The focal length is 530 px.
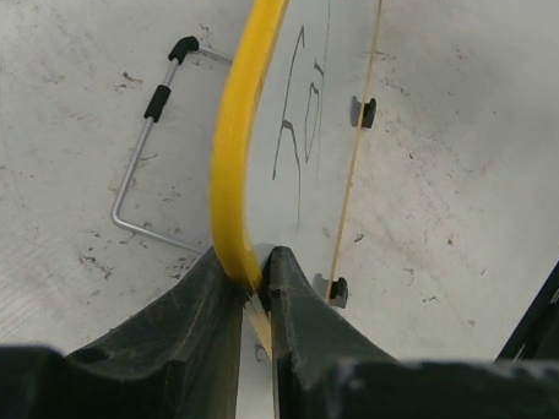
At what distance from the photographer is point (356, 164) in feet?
1.429

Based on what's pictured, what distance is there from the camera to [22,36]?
1.114ft

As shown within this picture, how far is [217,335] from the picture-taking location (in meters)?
0.103

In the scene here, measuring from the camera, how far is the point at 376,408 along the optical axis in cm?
3.2

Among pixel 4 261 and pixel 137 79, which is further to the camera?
pixel 137 79

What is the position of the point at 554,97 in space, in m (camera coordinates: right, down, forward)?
(0.311, -0.127, 0.599)

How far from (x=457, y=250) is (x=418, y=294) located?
6.4 cm

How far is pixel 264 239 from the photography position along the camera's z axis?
0.391 feet

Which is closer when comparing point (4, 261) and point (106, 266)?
point (4, 261)

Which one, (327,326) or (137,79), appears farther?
(137,79)

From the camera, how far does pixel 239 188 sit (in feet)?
0.306

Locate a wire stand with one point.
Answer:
[157,104]

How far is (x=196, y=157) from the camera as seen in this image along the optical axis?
14.62 inches

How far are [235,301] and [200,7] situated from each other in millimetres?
341

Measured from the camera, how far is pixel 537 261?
505mm

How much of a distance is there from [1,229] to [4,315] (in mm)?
49

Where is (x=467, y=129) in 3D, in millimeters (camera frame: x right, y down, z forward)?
(182, -78, 512)

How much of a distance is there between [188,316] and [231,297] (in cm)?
2.9
